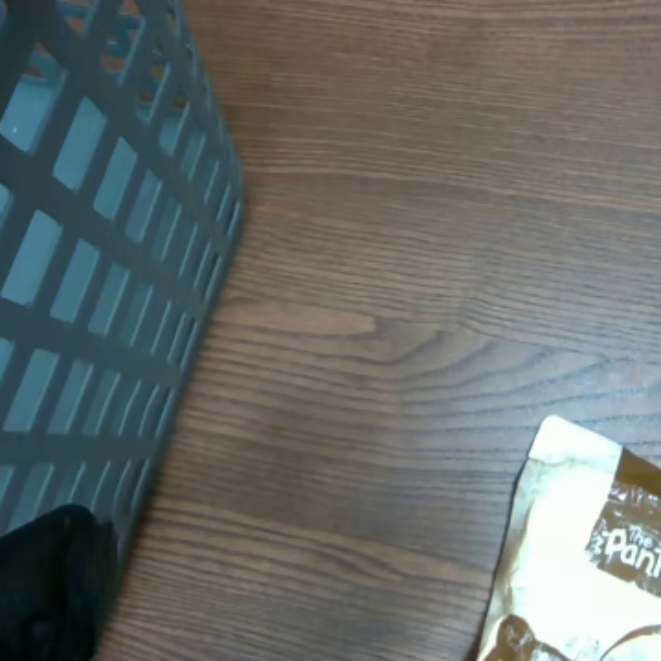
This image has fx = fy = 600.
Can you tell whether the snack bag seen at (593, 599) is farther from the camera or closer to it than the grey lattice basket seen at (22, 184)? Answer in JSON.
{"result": "farther"}

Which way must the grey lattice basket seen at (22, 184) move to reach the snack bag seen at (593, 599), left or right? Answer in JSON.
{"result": "right"}

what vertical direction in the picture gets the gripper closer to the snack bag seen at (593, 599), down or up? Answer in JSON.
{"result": "down"}

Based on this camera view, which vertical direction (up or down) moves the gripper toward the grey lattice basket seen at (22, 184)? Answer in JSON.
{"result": "up"}

